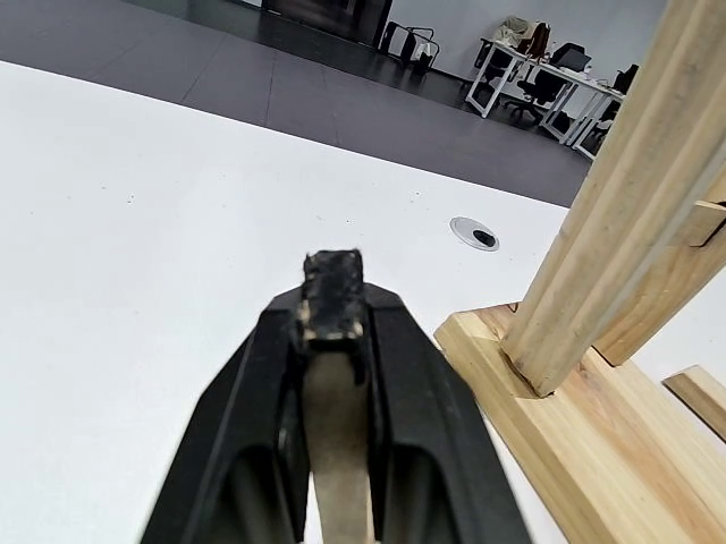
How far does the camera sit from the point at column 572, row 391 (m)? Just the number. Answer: 0.225
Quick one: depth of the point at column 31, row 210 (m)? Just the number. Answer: 0.221
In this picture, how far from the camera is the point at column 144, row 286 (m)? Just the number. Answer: 0.208
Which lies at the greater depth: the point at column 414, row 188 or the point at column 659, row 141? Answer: point at column 414, row 188
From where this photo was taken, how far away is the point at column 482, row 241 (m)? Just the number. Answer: 0.393
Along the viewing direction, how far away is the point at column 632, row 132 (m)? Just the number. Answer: 0.142
